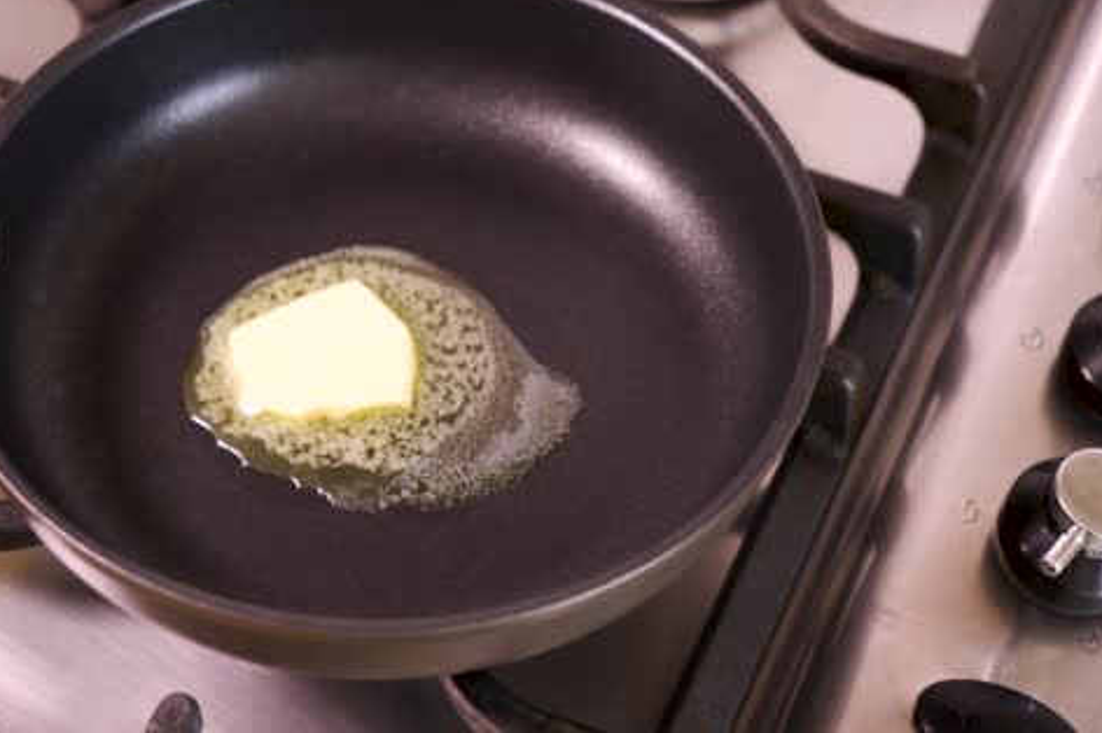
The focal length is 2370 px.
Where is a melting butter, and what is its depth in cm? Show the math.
Pixel: (444, 412)
Edges: (187, 370), (575, 412)
Span in the image = √((575 - 187)² + (412 - 370)²) = 390 px
Real span ≈ 9.6 cm
Distance = focal length × real span / span in the image = 2370 × 9.6 / 390 = 58.3 cm
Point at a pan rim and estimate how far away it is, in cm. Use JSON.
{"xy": [339, 622], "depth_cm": 48.3}
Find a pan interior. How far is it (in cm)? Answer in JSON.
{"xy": [412, 171], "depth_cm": 64.1}
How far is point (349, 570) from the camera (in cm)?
55.5
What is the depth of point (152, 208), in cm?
63.1
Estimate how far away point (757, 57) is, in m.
0.666
